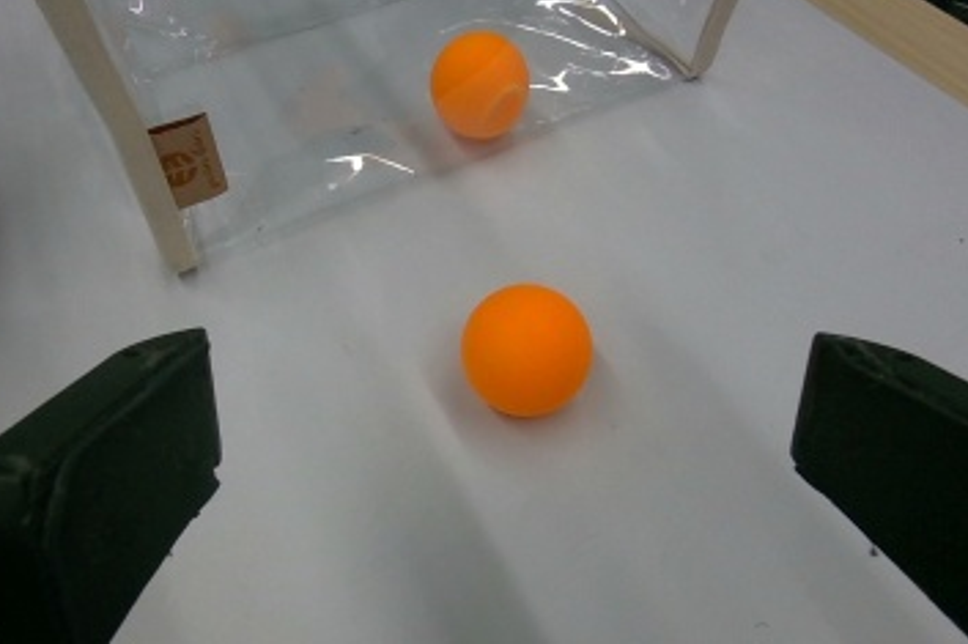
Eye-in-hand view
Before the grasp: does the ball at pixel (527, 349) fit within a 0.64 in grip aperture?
no

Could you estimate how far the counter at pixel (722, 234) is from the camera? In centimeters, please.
23.2

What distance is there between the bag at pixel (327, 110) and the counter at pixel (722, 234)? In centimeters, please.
17.5

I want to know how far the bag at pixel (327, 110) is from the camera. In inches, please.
10.4

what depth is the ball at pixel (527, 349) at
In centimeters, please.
16.7

